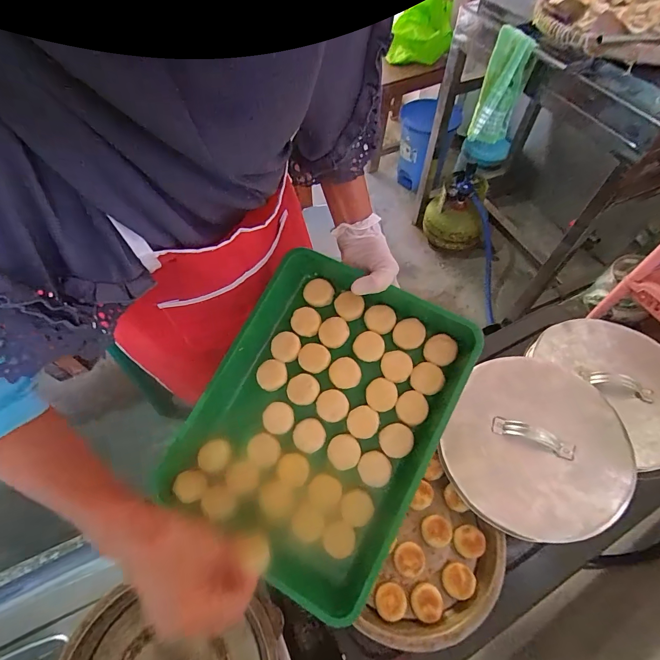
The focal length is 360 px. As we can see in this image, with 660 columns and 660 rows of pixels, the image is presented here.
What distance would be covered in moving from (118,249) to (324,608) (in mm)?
388

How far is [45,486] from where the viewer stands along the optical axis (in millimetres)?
282

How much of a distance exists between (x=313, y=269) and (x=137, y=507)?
328 millimetres

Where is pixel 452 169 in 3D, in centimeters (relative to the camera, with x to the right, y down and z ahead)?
(60.7, -79.3, 178.0)

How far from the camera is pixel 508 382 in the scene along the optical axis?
0.571 meters

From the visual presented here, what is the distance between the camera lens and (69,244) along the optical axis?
228 mm

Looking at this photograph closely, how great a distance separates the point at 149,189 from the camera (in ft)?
0.753

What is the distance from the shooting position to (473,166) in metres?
1.370

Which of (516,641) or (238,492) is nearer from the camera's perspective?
(238,492)

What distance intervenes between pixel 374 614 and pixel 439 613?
0.265ft

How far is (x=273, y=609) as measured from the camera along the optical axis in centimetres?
45.3

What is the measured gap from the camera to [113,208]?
22.3 centimetres

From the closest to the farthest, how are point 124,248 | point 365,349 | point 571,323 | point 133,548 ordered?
1. point 124,248
2. point 133,548
3. point 365,349
4. point 571,323

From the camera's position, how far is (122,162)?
7.93 inches

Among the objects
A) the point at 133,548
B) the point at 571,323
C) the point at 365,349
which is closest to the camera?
the point at 133,548

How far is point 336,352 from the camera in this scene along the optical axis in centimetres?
47.2

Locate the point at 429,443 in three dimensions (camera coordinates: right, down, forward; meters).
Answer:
(0.113, 0.128, 0.407)

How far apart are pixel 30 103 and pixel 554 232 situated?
1.705 m

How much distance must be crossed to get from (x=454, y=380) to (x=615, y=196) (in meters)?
0.830

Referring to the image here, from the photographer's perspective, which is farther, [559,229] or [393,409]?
[559,229]

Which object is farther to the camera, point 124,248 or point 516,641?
point 516,641

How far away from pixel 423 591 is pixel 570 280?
3.905 feet

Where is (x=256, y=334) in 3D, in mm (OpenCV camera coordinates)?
(-97, 6, 474)
